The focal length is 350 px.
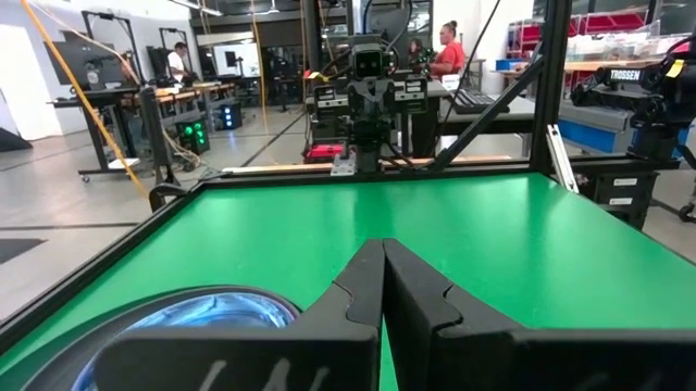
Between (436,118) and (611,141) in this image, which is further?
(611,141)

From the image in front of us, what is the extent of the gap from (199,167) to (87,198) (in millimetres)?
1188

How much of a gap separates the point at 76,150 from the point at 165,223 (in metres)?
6.20

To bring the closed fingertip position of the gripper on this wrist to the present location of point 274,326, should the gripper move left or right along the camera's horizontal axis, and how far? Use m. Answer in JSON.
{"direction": "left", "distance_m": 0.073}

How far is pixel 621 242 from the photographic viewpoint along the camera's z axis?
0.44 meters

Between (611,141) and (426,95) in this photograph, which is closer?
(426,95)

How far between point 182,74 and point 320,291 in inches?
215.15

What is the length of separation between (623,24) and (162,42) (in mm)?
5326

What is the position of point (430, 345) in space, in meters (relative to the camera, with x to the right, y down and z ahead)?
(0.014, 0.026, 0.063)

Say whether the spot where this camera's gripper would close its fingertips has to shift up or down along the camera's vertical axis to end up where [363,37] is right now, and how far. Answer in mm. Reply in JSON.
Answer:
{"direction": "up", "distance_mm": 293}

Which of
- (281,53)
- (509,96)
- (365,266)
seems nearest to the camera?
(365,266)

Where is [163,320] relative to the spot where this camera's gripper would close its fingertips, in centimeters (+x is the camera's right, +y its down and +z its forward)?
(-17.4, 8.7, 19.6)

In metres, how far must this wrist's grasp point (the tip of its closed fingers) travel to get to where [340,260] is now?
0.35

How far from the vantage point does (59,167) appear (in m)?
4.75

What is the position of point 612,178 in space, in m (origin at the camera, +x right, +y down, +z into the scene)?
(0.564, -0.044, 0.751)

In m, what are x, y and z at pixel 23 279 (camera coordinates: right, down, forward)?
(-2.054, 0.504, 2.185)

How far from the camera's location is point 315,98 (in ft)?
1.85

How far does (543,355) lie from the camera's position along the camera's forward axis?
35 millimetres

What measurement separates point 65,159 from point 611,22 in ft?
22.71

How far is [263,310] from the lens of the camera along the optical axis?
30.8 cm

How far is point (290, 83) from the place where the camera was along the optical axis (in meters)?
5.33

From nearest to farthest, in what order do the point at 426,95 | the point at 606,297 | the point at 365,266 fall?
1. the point at 365,266
2. the point at 606,297
3. the point at 426,95

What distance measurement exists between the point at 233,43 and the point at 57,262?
3990 millimetres

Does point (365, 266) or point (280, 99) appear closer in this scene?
point (365, 266)

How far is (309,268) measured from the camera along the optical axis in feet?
1.44

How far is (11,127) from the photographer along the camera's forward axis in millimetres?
4865

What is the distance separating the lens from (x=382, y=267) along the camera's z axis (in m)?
0.08
